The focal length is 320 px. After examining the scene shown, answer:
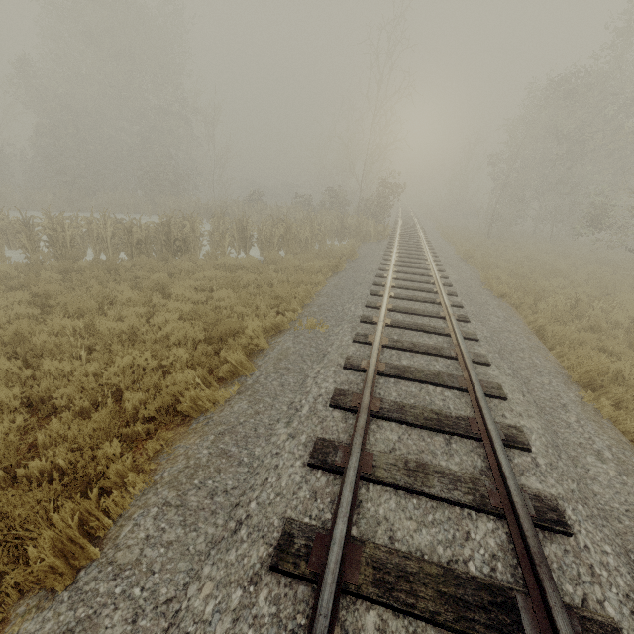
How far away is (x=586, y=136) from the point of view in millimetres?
19656

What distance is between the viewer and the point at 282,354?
5945 mm

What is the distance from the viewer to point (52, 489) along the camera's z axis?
3.37 metres

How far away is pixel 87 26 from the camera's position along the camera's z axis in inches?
976

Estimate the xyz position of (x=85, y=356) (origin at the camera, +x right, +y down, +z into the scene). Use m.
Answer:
(-4.30, 0.73, 5.89)

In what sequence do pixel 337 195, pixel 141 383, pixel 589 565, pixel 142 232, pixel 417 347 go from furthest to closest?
1. pixel 337 195
2. pixel 142 232
3. pixel 417 347
4. pixel 141 383
5. pixel 589 565

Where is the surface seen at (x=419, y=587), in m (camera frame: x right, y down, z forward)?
(0.77, 2.03, 2.38)

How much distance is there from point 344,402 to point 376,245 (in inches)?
587

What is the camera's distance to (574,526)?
117 inches

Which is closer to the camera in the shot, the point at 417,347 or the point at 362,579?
the point at 362,579

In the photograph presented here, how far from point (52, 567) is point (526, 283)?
1328cm

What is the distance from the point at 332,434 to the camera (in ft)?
12.7

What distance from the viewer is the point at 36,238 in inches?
444

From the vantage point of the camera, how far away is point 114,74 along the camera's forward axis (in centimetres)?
2627

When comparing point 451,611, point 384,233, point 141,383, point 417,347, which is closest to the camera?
point 451,611

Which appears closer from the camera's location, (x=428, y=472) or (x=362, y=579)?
(x=362, y=579)

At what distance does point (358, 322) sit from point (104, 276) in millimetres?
7717

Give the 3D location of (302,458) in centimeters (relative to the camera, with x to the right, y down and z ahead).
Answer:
(-16, 156, 350)

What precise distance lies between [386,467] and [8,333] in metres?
6.95

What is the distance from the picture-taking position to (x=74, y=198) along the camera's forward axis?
26906mm

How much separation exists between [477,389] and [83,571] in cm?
476

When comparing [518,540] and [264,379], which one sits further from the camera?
[264,379]
